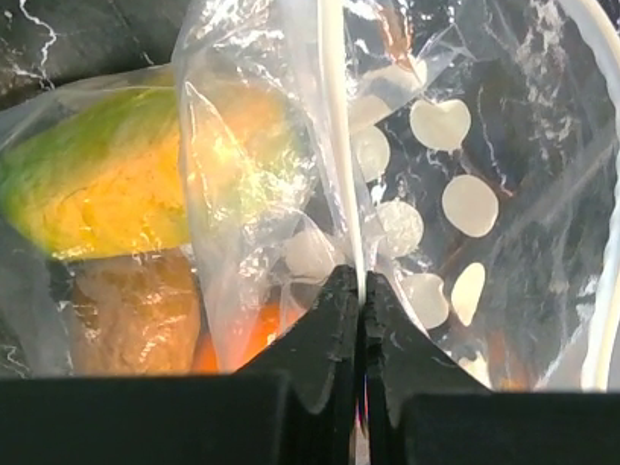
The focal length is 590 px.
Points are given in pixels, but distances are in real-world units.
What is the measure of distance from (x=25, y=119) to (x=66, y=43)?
35 millimetres

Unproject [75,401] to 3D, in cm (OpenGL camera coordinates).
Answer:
(-1.3, -1.0, -3.5)

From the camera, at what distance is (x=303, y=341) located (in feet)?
0.32

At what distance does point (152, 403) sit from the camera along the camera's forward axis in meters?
0.04

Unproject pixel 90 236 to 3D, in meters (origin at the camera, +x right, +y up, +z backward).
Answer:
(-0.079, -0.001, -0.224)

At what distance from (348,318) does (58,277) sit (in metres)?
0.18

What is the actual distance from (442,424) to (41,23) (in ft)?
0.83

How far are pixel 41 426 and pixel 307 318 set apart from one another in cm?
7.6

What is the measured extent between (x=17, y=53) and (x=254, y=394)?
24.3 cm

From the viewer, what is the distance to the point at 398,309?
115 millimetres

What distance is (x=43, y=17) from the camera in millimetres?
240

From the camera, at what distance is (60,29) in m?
0.24

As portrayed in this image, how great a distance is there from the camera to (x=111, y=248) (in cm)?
22.6

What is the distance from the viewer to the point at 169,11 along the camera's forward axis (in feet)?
0.87

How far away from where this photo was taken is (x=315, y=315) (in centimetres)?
11.1

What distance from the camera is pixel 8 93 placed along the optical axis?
0.24m

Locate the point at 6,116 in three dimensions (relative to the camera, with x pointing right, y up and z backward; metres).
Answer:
(-0.117, 0.045, -0.240)
